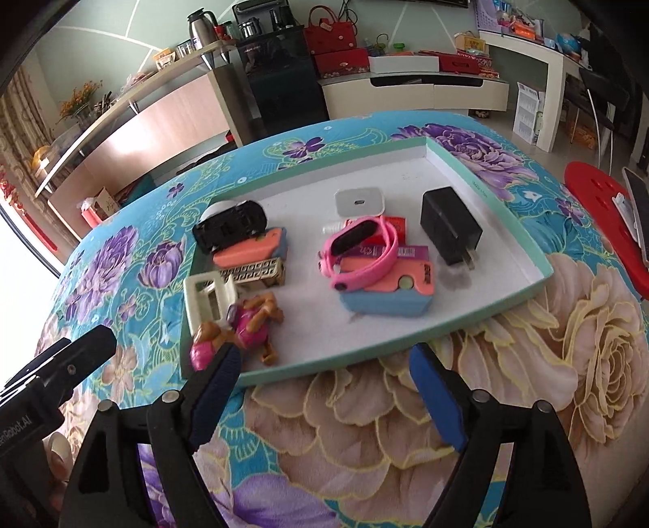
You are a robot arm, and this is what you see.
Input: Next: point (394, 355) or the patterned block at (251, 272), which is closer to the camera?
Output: point (394, 355)
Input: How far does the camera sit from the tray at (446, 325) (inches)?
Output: 5.3
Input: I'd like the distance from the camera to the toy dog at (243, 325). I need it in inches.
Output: 6.5
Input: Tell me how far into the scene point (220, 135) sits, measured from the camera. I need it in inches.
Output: 51.1
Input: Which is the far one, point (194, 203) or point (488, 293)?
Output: point (194, 203)
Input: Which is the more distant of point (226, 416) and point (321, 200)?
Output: point (321, 200)
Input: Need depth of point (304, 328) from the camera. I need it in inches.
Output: 7.1
